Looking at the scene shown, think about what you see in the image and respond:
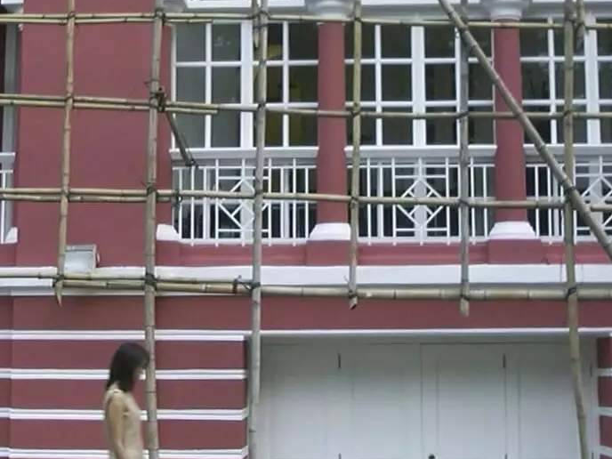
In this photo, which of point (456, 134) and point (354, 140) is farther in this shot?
point (456, 134)

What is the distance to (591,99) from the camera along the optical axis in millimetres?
10077

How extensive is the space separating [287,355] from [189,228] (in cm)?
131

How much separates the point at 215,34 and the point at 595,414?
444 cm

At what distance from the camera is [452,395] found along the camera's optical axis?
10014 mm

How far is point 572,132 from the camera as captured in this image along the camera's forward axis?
8.64m

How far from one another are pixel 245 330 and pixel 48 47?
280 cm

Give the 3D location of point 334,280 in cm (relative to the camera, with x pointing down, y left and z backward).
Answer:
(40, -22, -960)

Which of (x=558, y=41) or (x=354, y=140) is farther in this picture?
(x=558, y=41)

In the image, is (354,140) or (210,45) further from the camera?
(210,45)

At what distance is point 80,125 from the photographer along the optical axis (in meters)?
9.74

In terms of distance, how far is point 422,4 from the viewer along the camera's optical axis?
32.9ft

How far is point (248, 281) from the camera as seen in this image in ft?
29.3

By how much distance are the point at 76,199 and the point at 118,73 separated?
1393mm

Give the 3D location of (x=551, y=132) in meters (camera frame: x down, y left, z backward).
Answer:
(-0.81, -2.05, -10.32)

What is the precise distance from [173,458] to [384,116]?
314 cm

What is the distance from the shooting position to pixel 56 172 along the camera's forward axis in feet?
32.0

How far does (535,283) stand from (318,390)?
194 cm

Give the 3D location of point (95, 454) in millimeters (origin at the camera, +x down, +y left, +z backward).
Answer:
(1756, 1642, -9555)

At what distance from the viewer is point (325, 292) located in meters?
8.69

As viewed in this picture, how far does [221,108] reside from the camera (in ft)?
28.7
